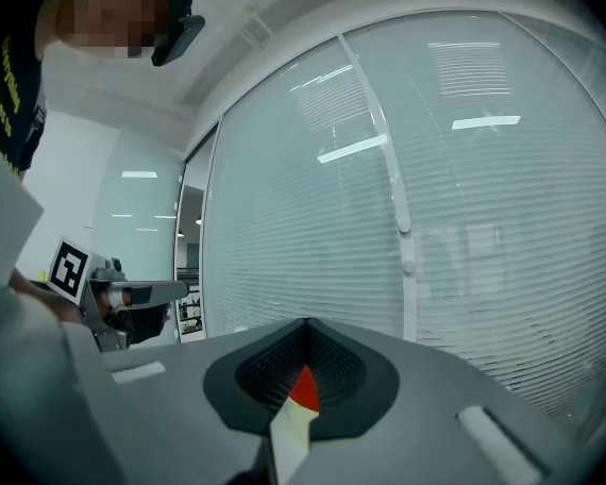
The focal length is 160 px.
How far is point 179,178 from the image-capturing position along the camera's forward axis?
152.2cm

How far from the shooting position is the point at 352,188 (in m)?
0.446

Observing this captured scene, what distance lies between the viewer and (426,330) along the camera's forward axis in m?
0.300

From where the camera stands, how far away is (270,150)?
2.187 ft

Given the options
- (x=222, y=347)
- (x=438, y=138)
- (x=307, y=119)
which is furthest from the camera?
(x=307, y=119)

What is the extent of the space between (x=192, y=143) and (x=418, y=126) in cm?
206.2

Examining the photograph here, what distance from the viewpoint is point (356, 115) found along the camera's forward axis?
0.448m

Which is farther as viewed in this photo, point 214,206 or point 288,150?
point 214,206

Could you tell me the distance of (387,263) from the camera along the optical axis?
0.378 meters

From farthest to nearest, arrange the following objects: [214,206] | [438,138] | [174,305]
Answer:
[174,305]
[214,206]
[438,138]

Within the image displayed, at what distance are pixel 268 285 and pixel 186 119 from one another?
8.673ft

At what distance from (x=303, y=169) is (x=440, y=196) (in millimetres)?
442

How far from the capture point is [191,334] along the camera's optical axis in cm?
170.5

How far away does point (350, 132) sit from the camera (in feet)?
1.503

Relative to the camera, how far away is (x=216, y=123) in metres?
1.135

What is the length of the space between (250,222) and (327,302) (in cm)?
46.8

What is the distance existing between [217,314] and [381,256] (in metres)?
0.891

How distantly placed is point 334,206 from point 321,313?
0.331 m

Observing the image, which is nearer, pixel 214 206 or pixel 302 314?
pixel 302 314

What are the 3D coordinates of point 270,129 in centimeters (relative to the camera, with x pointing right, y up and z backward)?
(-16.4, 55.8, -68.7)

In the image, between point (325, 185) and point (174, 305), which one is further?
point (174, 305)

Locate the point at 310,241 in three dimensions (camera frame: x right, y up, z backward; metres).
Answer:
(0.025, 0.002, -0.512)

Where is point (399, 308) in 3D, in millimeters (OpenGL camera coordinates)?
(242, -169, -349)
